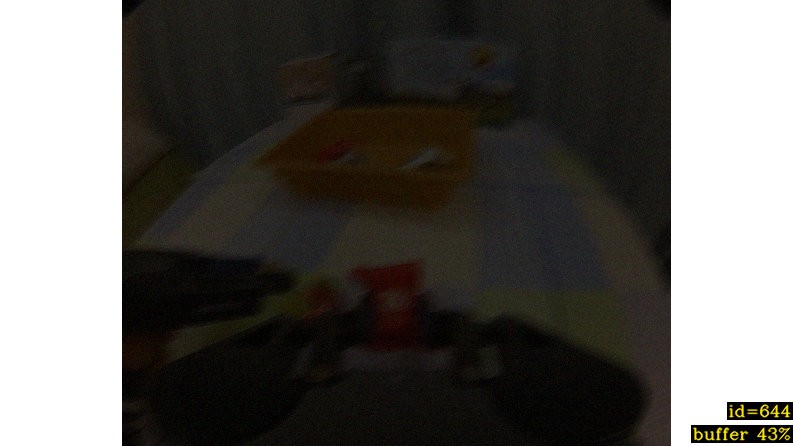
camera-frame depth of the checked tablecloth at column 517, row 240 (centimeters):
24.8
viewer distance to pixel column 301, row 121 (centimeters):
58.3
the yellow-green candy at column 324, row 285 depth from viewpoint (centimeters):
21.0
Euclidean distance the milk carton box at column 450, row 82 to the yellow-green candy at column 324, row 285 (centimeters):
48.8
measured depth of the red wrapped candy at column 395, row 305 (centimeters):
13.2
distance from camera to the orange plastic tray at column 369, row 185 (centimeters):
28.5
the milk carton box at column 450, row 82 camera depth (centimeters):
47.1
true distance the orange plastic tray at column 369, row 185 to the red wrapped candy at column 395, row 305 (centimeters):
18.2
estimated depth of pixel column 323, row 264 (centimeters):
24.3
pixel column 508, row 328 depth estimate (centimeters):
7.7
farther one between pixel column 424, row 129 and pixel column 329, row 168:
pixel column 424, row 129
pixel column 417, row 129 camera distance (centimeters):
39.8
